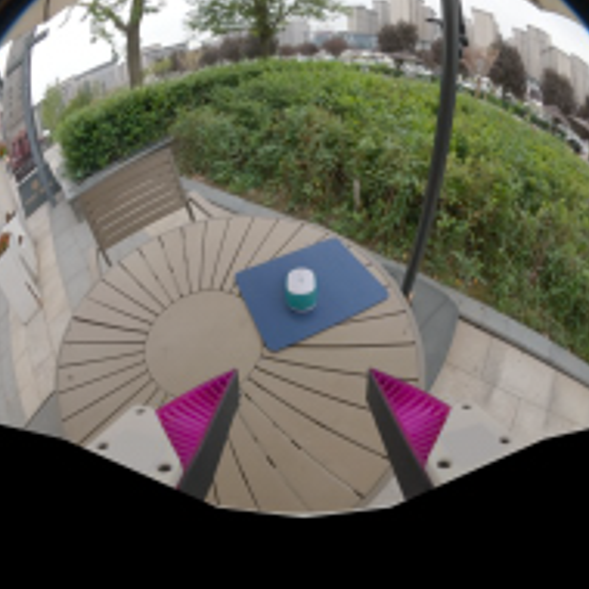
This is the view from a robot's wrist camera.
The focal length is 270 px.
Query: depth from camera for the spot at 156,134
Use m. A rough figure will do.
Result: ~2.6 m
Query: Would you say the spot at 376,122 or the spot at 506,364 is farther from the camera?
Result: the spot at 376,122
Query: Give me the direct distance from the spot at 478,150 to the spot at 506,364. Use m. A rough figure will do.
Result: ~1.2 m
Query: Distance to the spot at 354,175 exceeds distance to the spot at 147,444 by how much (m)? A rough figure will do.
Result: ~1.5 m
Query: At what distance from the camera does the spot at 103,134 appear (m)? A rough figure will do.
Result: ~2.0 m
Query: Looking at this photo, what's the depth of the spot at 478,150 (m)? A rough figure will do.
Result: ~1.1 m
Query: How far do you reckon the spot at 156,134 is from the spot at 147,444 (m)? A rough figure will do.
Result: ~3.6 m
